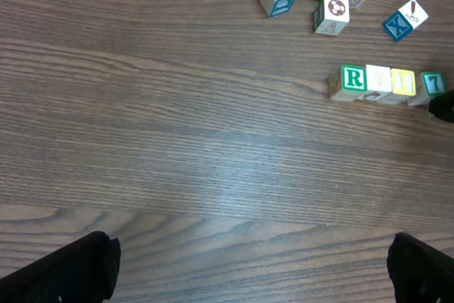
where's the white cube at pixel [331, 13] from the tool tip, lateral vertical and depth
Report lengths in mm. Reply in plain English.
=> Shift 99 mm right, 78 mm up and 273 mm forward.
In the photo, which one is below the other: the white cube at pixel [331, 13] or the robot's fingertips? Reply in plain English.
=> The robot's fingertips appear below the white cube at pixel [331, 13] in the photo.
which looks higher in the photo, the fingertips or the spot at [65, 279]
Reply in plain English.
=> The fingertips are higher in the photo.
